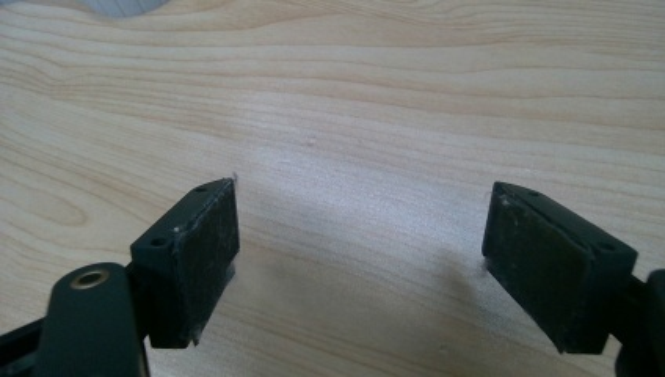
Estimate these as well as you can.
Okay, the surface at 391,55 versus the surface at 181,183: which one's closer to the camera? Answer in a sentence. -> I'd say the surface at 181,183.
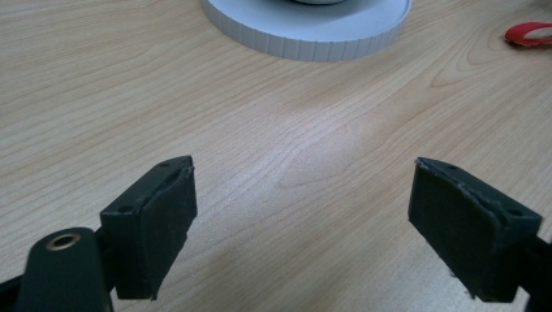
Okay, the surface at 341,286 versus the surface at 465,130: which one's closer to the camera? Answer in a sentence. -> I'd say the surface at 341,286.
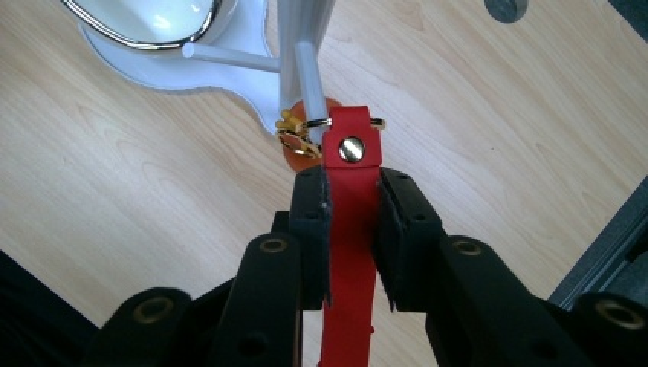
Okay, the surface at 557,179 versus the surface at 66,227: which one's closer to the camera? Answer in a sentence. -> I'd say the surface at 66,227.
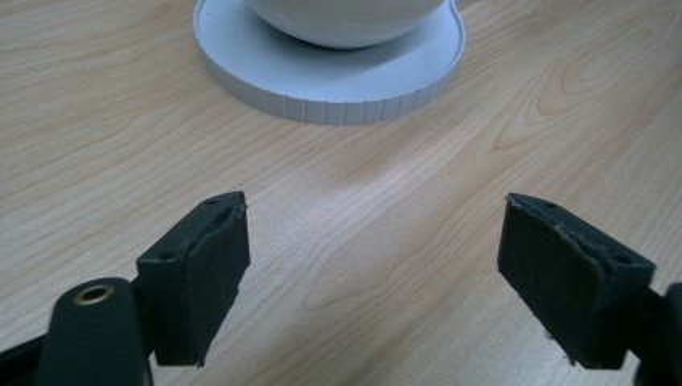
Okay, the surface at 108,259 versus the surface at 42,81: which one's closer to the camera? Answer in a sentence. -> I'd say the surface at 108,259.
